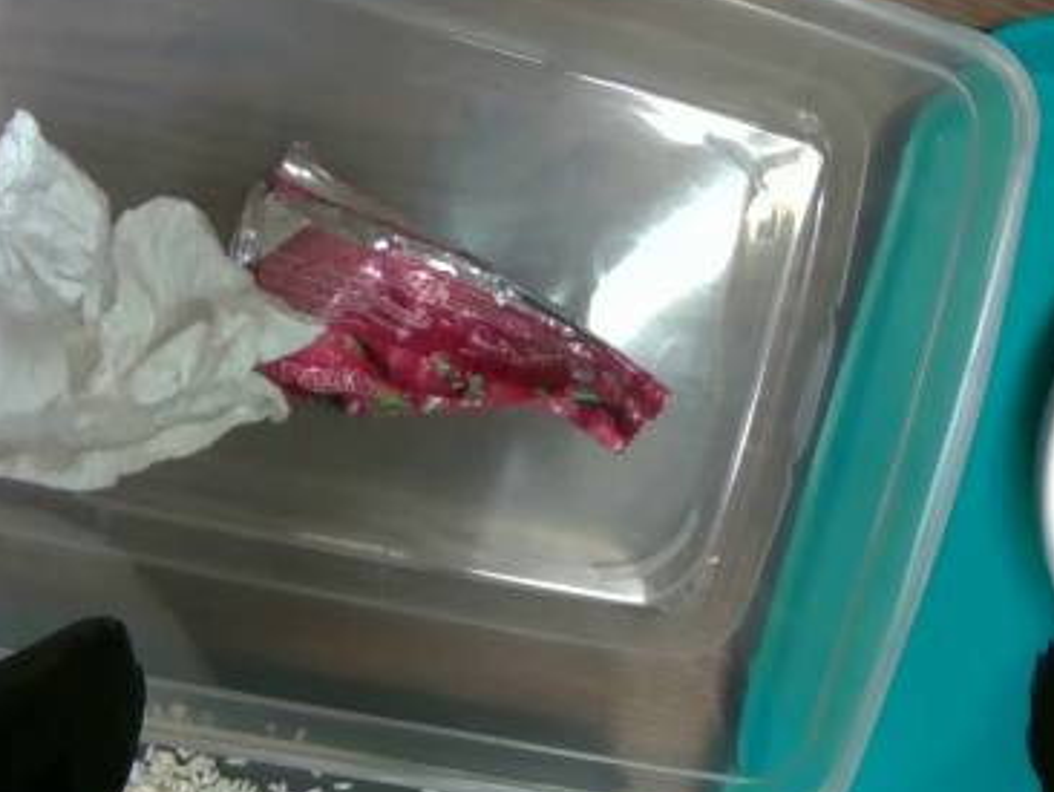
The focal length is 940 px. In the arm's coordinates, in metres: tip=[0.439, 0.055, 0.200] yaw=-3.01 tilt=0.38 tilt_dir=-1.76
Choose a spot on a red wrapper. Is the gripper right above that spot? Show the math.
Red wrapper: pixel (444, 341)
Spot straight below the gripper: (510, 402)
Offset right in the image ≈ -0.018 m
Offset up in the image ≈ 0.017 m
Image right, in the arm's axes = (cos(yaw), sin(yaw)) = (cos(-3.01), sin(-3.01)) = (-0.991, -0.131)
Image up, in the arm's axes = (-sin(yaw), cos(yaw)) = (0.131, -0.991)
Move = offset right × image right + offset up × image up = -0.018 × (-0.991, -0.131) + 0.017 × (0.131, -0.991) = (0.020, -0.014) m
Target = tip + move = (0.439, 0.055) + (0.020, -0.014) = (0.459, 0.041) m
Distance to move = √(0.020² + (-0.014)²) = 0.024 m
Lined up (within 0.02 m)? 0.024 ≥ 0.02, so no
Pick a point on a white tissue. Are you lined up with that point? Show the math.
White tissue: pixel (136, 326)
Spot straight below the gripper: (510, 402)
Offset right in the image ≈ -0.096 m
Offset up in the image ≈ 0.023 m
Image right, in the arm's axes = (cos(yaw), sin(yaw)) = (cos(-3.01), sin(-3.01)) = (-0.991, -0.131)
Image up, in the arm's axes = (-sin(yaw), cos(yaw)) = (0.131, -0.991)
Move = offset right × image right + offset up × image up = -0.096 × (-0.991, -0.131) + 0.023 × (0.131, -0.991) = (0.098, -0.010) m
Target = tip + move = (0.439, 0.055) + (0.098, -0.010) = (0.537, 0.045) m
Distance to move = √(0.098² + (-0.010)²) = 0.099 m
Lined up (within 0.02 m)? 0.099 ≥ 0.02, so no
